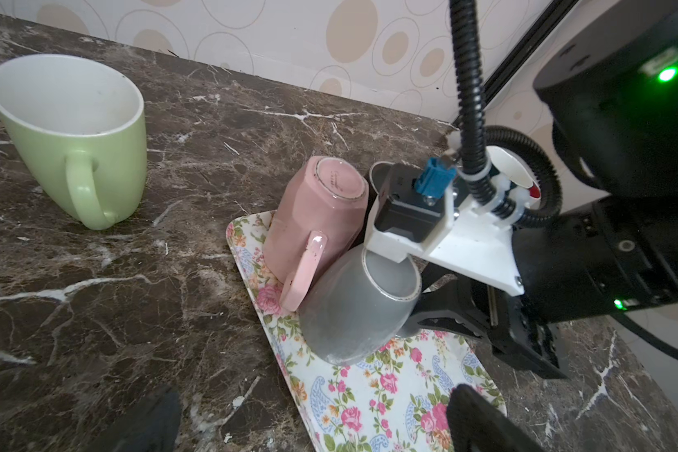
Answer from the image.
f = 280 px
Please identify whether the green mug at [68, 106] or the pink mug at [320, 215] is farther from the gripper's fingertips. the green mug
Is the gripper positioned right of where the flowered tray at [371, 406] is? no
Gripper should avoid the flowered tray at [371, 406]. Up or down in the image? up
